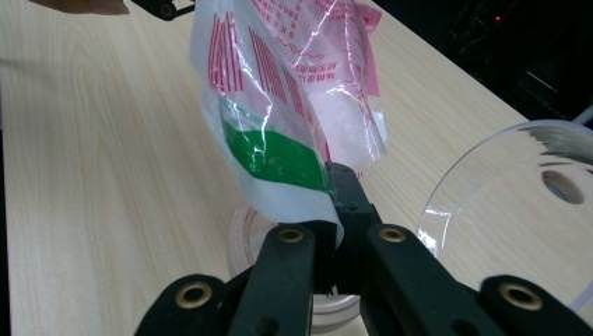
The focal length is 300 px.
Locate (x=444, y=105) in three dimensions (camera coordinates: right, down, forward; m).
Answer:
(0.207, -0.088, 0.421)

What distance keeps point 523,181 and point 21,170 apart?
498 millimetres

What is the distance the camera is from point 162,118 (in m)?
0.302

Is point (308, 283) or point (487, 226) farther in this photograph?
point (487, 226)

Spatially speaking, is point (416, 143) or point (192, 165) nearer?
point (192, 165)

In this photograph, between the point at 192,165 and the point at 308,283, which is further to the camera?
the point at 192,165

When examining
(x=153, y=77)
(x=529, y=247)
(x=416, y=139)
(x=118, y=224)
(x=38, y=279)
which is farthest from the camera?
(x=416, y=139)

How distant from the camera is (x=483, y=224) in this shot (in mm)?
298

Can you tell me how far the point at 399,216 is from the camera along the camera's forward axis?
0.284 m

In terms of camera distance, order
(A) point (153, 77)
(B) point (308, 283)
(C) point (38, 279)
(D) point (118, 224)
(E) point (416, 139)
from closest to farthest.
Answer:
(B) point (308, 283) → (C) point (38, 279) → (D) point (118, 224) → (A) point (153, 77) → (E) point (416, 139)

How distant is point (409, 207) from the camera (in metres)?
0.293

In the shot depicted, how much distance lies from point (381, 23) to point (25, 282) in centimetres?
59.8

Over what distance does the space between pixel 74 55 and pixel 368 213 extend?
0.391m

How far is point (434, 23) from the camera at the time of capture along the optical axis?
1.433 metres

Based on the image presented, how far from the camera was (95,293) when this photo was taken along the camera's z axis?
0.196 metres

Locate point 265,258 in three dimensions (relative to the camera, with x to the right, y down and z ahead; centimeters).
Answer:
(-0.7, 2.0, 6.8)

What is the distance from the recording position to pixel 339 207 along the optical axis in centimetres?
8.7

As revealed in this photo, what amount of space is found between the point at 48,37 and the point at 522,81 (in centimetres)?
225.7

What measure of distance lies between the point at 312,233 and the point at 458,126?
38.7 centimetres

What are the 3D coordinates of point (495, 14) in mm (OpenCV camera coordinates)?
(1103, -847, 1655)

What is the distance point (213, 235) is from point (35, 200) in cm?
13.4

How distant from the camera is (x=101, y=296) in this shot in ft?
0.641

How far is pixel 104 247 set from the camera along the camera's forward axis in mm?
215
